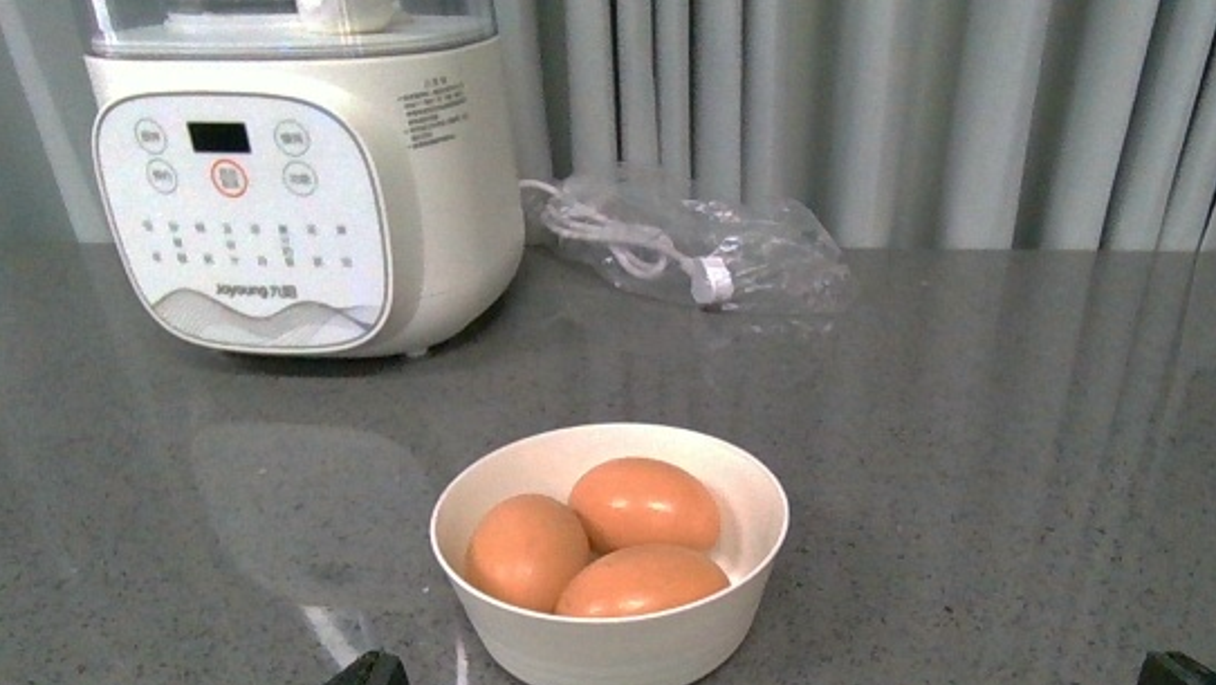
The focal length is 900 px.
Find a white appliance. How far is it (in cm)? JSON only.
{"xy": [304, 151], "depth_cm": 43.0}
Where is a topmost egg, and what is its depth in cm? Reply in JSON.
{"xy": [631, 499], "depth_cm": 31.9}
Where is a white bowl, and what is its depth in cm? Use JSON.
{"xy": [638, 656], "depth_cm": 26.5}
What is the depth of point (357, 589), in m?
0.341
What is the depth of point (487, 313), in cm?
59.9
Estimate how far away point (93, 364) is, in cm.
53.0
